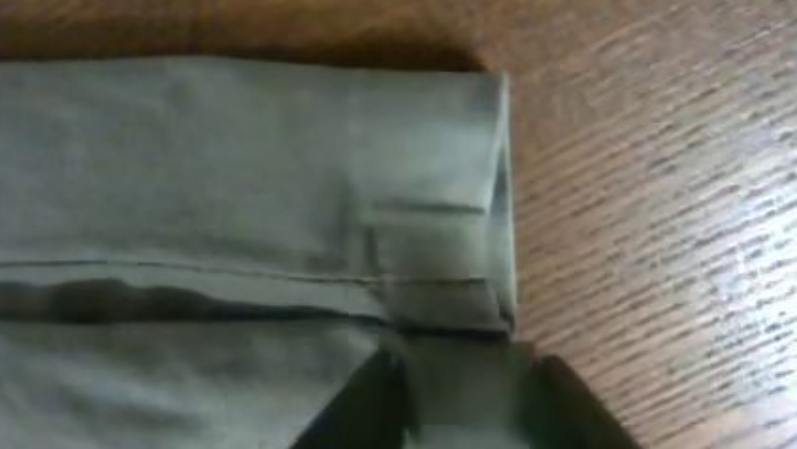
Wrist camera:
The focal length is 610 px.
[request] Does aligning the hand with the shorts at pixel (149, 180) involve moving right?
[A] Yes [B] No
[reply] B
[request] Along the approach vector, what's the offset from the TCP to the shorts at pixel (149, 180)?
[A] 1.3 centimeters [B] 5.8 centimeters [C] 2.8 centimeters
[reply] A
